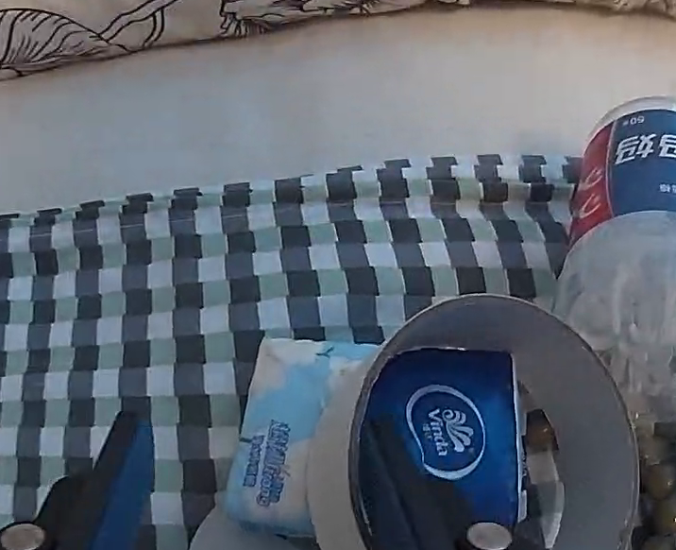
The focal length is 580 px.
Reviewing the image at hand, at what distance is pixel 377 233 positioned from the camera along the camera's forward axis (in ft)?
0.633

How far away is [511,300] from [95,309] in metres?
0.130

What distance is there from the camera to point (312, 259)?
0.613 feet

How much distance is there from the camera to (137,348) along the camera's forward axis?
0.565ft

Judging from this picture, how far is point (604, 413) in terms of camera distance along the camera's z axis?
0.136 metres

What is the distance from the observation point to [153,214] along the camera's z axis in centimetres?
19.6

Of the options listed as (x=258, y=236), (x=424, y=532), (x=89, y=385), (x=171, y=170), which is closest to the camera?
(x=424, y=532)

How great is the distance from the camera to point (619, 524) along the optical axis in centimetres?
12.1

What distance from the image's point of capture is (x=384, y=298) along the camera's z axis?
181 millimetres

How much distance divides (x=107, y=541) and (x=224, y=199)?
14.0cm

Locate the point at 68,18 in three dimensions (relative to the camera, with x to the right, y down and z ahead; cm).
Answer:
(-12.3, -12.3, 23.5)

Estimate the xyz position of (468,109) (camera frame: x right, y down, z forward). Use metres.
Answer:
(0.057, -0.070, 0.237)

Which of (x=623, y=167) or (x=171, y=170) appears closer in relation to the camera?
(x=623, y=167)

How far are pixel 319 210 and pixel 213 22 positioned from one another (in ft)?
0.404

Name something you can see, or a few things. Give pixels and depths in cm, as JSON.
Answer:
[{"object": "light blue tissue pack", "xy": [284, 446], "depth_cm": 13.4}, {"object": "beige tape roll", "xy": [586, 380], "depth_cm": 13.9}, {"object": "blue Vinda tissue pack", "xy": [449, 437], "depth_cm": 13.5}]

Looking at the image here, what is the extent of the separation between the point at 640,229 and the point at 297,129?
0.467ft

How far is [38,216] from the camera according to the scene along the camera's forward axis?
0.643 ft

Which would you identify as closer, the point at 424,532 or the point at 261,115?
the point at 424,532
